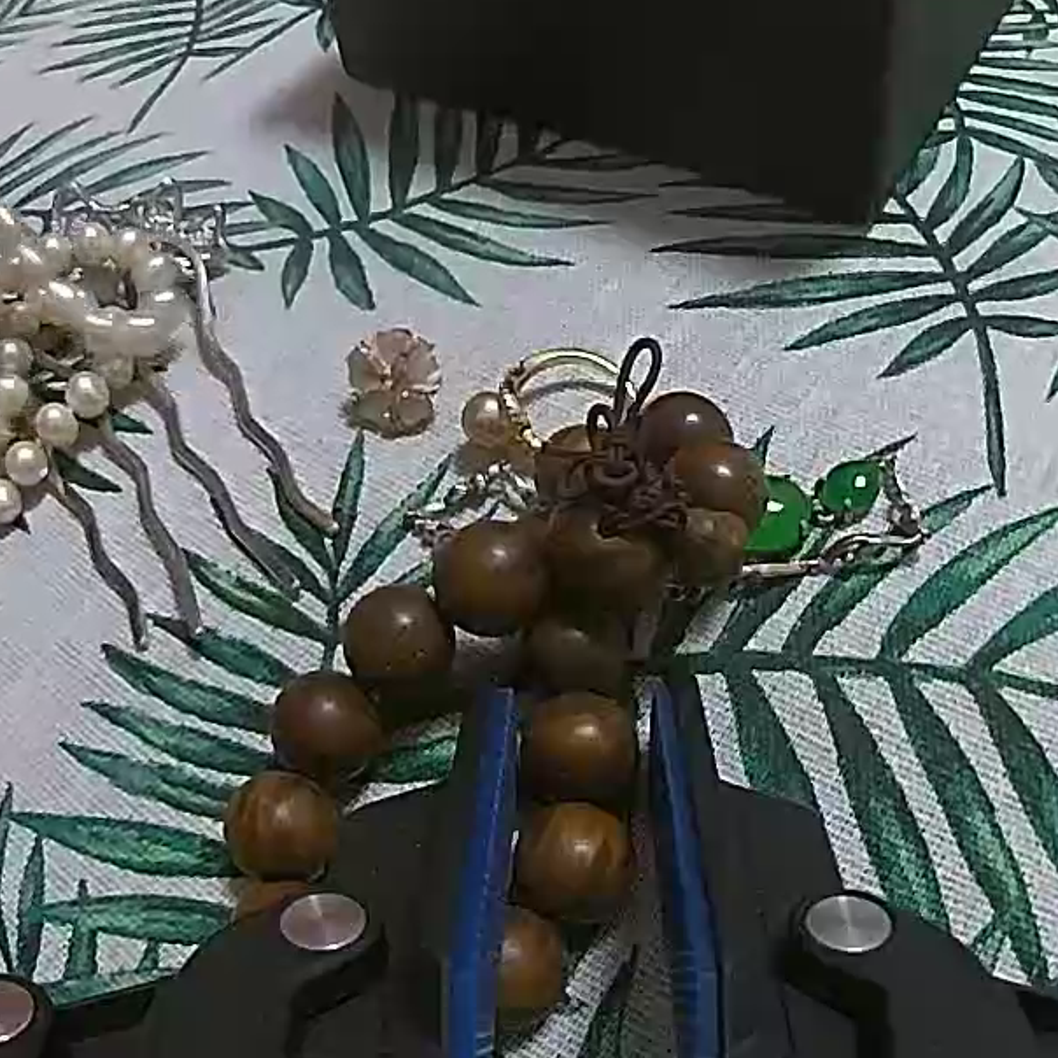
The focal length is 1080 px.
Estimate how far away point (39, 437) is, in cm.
16.2
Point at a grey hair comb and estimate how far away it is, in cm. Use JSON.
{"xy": [170, 533], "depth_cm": 15.5}
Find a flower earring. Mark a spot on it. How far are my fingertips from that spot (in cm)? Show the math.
Where the fingertips would meet: pixel (592, 749), depth ≈ 12.9 cm
Flower earring: pixel (398, 375), depth ≈ 16.6 cm
Forward = object depth - fingertip depth = 16.6 - 12.9 = 3.7 cm
Right of the fingertips ≈ -3.0 cm
Down from the fingertips ≈ -4.8 cm
Total distance = √(forward² + right² + down²) = √(3.7² + (-3.0)² + (-4.8)²) = 6.8 cm
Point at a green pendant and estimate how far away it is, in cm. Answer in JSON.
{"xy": [834, 498], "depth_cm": 14.9}
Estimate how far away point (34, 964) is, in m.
0.113
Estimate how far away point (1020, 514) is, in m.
0.146
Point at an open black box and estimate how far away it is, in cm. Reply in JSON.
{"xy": [643, 7], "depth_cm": 17.7}
